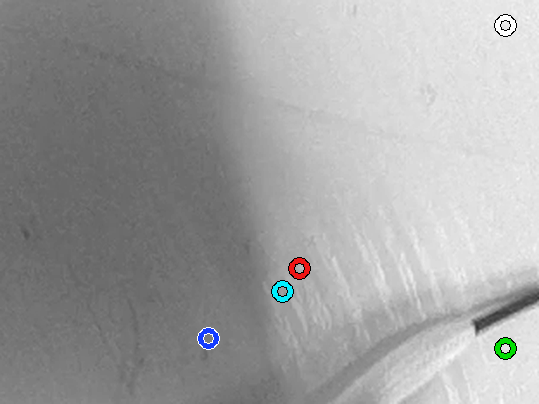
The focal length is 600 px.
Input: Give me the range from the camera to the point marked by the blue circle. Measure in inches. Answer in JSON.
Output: {"answer_in": 3.7}
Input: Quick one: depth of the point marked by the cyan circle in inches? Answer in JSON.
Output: {"answer_in": 3.7}
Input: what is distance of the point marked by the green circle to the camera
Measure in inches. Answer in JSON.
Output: {"answer_in": 4.0}
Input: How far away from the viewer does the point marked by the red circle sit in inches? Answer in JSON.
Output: {"answer_in": 3.8}
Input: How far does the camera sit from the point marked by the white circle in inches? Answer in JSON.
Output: {"answer_in": 3.9}
